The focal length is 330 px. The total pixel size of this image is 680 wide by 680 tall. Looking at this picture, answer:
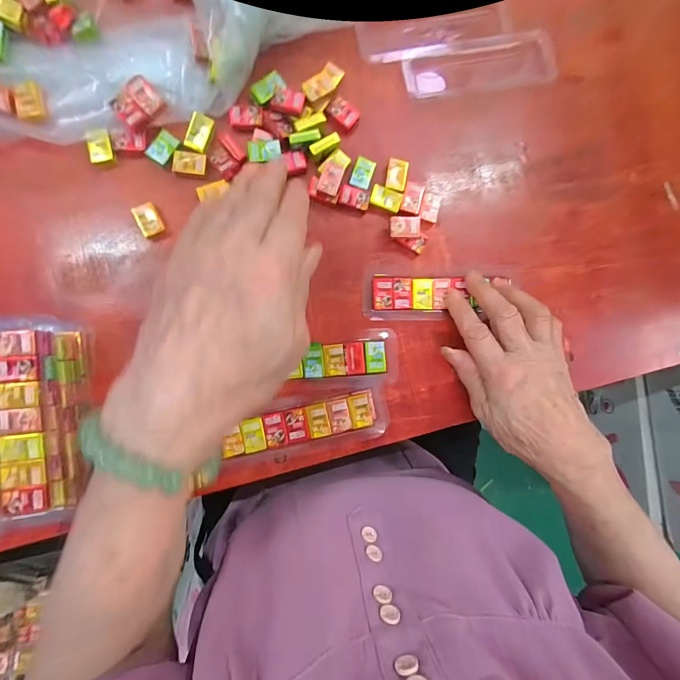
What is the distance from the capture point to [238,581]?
22.7 centimetres

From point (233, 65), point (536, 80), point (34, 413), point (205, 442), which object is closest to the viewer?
point (205, 442)

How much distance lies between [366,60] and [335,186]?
119mm

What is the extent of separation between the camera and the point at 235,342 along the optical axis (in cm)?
14.3

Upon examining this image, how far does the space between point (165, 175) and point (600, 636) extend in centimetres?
45.8

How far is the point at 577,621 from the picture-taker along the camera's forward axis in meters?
0.213

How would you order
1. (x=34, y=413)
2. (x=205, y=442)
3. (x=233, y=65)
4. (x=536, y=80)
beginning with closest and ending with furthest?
(x=205, y=442) → (x=34, y=413) → (x=233, y=65) → (x=536, y=80)

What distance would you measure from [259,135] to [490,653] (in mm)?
380

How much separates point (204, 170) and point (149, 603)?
0.290m

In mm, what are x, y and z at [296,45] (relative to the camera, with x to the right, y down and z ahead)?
(-36, -246, 277)

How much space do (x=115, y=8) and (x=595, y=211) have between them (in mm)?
438

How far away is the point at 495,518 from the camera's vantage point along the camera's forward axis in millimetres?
276

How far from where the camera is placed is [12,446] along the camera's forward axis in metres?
0.213

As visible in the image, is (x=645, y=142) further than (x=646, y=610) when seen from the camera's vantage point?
Yes

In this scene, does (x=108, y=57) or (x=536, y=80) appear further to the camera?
(x=536, y=80)

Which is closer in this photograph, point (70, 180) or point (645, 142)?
point (70, 180)

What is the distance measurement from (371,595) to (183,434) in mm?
178

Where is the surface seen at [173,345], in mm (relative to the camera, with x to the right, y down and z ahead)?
(-70, 2, 140)

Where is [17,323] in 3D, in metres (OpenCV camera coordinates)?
(-0.215, -0.011, 0.222)

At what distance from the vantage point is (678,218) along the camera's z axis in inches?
12.43

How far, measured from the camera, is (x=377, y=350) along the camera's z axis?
0.913 ft

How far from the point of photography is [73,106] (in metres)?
0.253

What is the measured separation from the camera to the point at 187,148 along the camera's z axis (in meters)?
0.264
